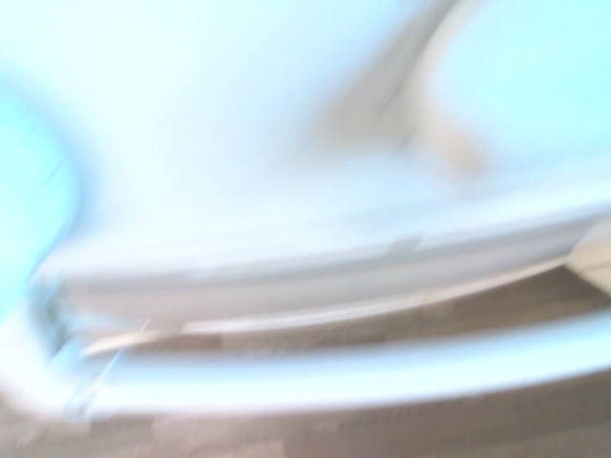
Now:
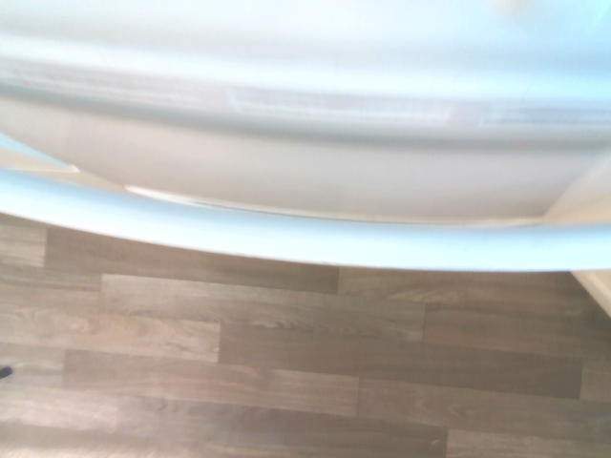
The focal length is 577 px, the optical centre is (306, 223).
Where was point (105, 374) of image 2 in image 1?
out of view
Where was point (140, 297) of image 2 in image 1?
[194, 434]
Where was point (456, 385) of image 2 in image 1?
[534, 436]
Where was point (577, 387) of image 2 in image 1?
out of view
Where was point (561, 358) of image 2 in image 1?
out of view
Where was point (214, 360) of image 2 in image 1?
out of view
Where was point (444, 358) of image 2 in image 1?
[513, 412]
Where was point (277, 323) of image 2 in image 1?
[339, 423]
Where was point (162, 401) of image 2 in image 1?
out of view
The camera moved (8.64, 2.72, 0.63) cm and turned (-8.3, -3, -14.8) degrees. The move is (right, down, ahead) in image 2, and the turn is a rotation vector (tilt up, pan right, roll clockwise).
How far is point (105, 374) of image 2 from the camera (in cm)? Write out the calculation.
In image 1: out of view, so can't triangulate
Estimated depth: about 99.0 cm
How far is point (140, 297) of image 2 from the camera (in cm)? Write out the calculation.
In image 1: (194, 434)
Lens distortion: small
Corrected for the turn = (194, 434) rotated by (8.3, 3, 14.8) degrees = (191, 313)
Shift in x = 191 - 140 = 51 px
Pixels from centre = 191 - 306 = -115 px
Depth = (focal length * move right - pixels from centre * move ahead) / shift = (577 * 8.64 - (-115) * 0.63) / 51 = (4985.28 - (-72.45)) / 51 = 5057.73 / 51 = 99.2 cm
